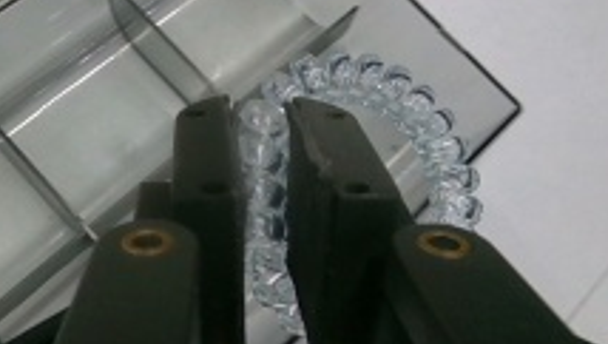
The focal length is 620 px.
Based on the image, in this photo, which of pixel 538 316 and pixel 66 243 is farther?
pixel 66 243

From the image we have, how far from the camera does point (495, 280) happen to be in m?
0.077

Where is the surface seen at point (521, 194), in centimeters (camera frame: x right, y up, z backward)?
(8.0, -0.9, -24.2)

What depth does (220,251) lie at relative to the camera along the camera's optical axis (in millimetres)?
88

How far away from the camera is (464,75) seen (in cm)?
24.6

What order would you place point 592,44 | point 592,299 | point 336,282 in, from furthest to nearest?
point 592,44, point 592,299, point 336,282

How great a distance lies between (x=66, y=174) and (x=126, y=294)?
138 millimetres

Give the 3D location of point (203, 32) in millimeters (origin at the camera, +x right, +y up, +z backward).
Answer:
(-37, 51, -225)

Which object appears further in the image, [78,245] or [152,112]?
[152,112]

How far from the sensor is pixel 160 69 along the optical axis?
21.3cm

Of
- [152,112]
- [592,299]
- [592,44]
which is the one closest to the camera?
[152,112]

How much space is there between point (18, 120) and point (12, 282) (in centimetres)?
5.4

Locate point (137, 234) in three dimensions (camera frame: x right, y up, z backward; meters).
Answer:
(-0.022, -0.008, -0.081)

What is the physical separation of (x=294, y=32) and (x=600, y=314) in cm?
15.2

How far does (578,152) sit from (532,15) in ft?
0.195

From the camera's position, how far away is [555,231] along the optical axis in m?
0.241

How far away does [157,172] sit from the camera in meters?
0.202

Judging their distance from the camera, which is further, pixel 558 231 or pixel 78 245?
pixel 558 231

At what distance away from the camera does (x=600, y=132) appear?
0.261 m

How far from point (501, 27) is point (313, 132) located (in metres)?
0.187

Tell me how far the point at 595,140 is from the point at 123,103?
182mm

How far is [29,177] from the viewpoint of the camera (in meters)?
0.186

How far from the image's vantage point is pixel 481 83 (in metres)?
0.250
